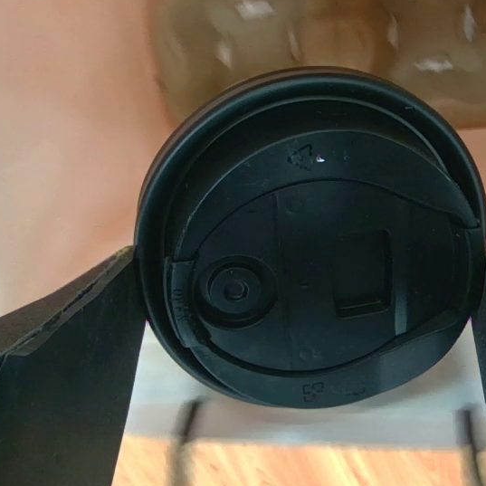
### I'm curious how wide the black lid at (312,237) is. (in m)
It measures about 0.078 m.

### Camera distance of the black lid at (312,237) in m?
Close to 0.127 m.

